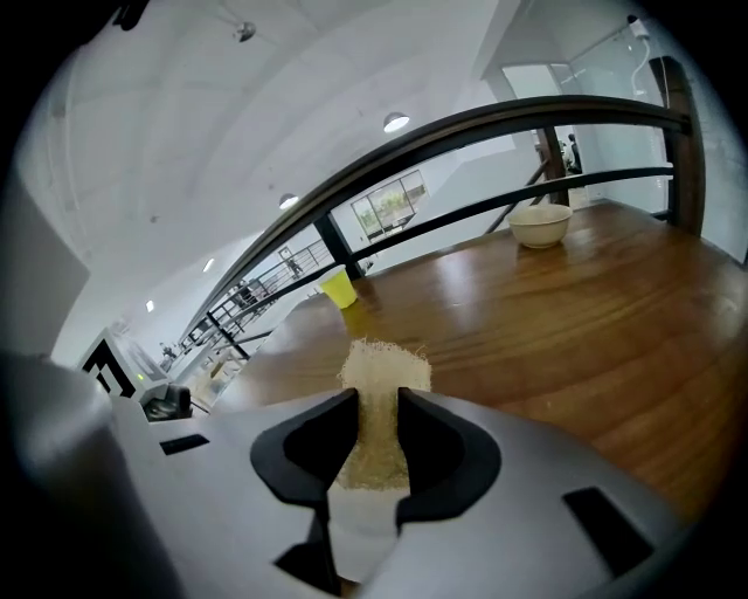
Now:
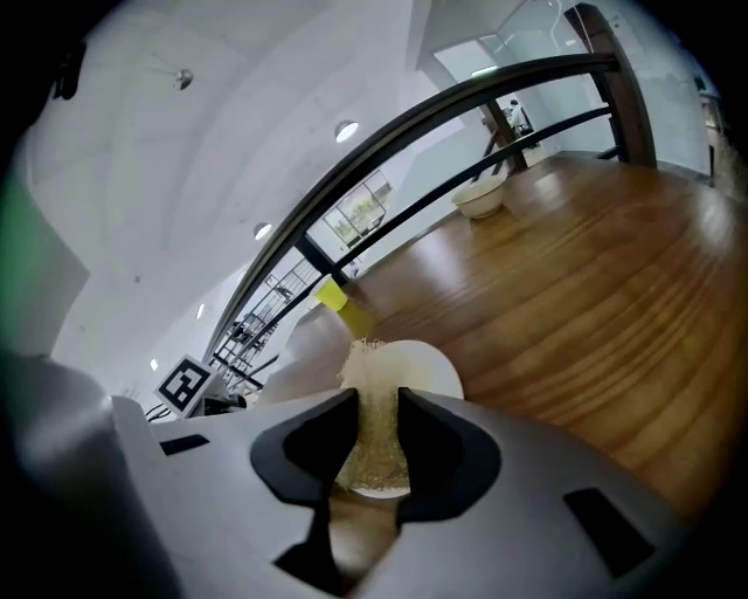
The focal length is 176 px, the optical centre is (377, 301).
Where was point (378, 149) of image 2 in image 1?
[431, 141]
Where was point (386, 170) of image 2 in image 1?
[425, 170]
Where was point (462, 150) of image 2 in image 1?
[508, 172]
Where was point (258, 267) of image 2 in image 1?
[272, 236]
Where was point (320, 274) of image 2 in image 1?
[334, 261]
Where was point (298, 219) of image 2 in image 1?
[324, 196]
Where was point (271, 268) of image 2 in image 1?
[286, 240]
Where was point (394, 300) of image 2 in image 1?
[413, 318]
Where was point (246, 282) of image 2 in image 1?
[255, 248]
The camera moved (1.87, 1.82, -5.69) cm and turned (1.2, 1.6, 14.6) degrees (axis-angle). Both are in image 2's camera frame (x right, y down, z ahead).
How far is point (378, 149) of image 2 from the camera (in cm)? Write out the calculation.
Match in image 1: (431, 141)
Lens distortion: too large to triangulate
Estimated depth ≈ 39.7 cm
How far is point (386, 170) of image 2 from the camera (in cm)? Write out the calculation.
Match in image 1: (425, 170)
Lens distortion: too large to triangulate
Estimated depth ≈ 378.8 cm
